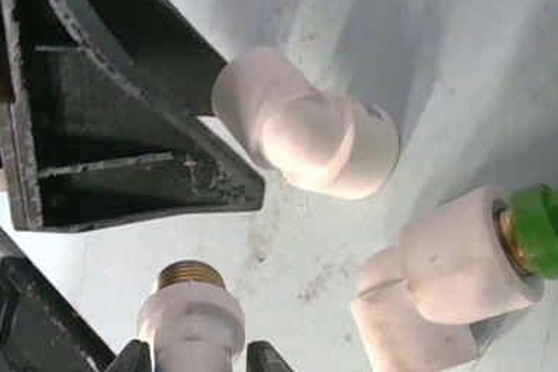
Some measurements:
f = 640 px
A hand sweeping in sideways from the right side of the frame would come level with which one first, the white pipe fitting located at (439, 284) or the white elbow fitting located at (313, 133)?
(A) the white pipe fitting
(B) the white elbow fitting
(A)
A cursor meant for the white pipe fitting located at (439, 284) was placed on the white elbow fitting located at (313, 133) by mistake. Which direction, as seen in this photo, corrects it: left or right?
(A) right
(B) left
(A)
